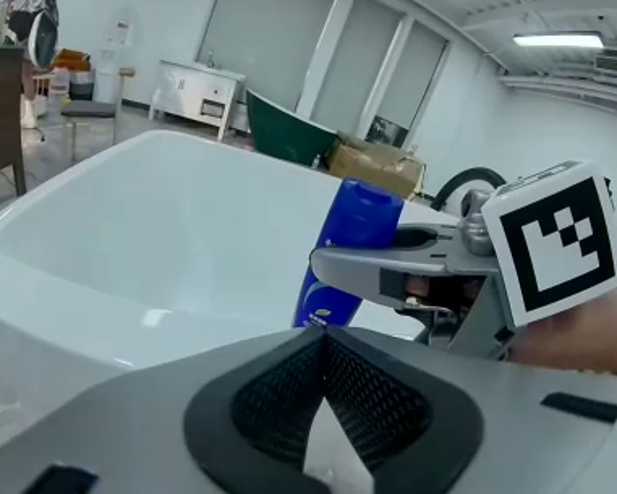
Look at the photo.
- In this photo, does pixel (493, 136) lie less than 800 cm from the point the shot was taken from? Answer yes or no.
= yes
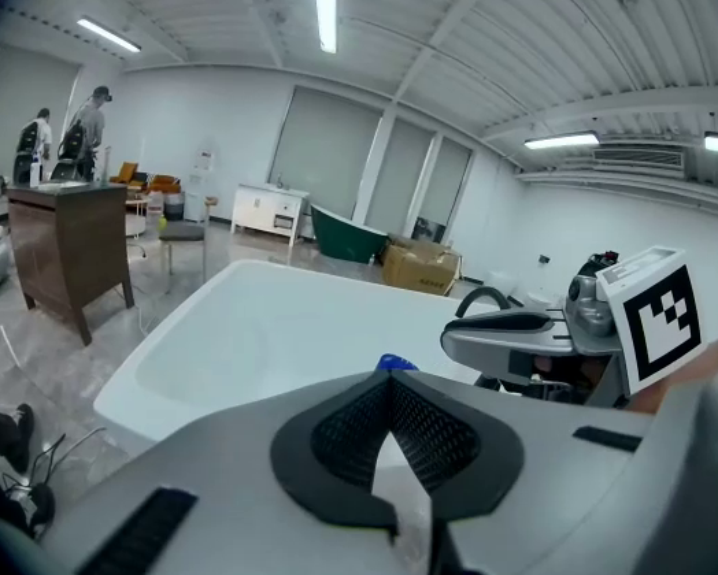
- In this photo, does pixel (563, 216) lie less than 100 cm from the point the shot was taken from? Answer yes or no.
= no
